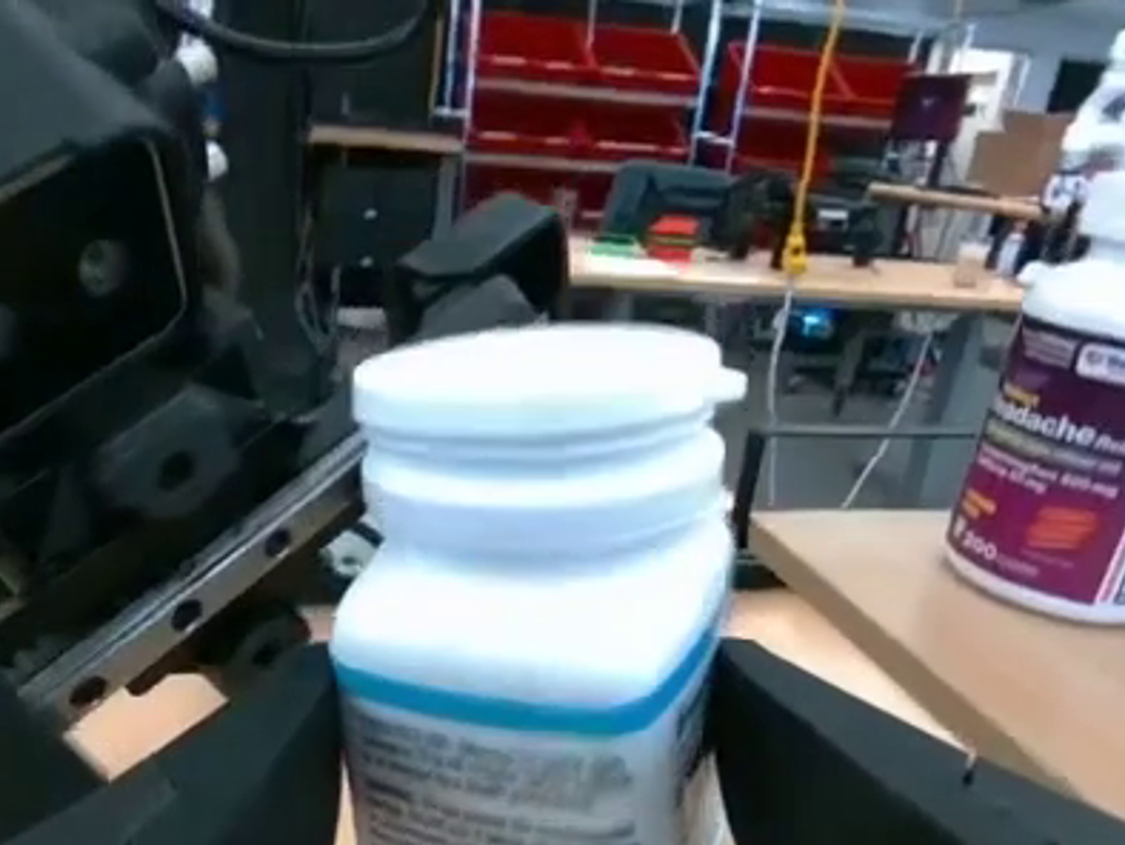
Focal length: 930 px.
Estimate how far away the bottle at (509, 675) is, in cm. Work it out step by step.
Physical size ≈ 3.7 cm
Edge pixels: (334, 669), (705, 682)
Size in the image = √((705 − 334)² + (682 − 669)²) = 371 px
Distance from the camera = focal length × physical size ÷ size in the image = 930 × 3.7 ÷ 371 = 9.3 cm
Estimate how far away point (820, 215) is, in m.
2.756
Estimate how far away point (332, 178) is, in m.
4.148
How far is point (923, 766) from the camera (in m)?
0.072
